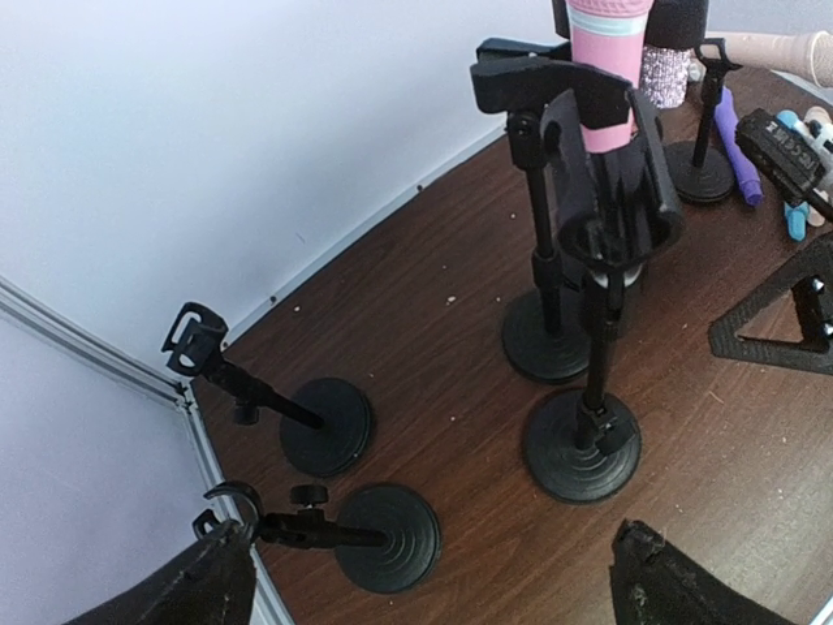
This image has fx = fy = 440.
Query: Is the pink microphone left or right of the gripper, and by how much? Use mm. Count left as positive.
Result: -71
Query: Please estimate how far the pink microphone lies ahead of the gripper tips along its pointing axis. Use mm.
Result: 118
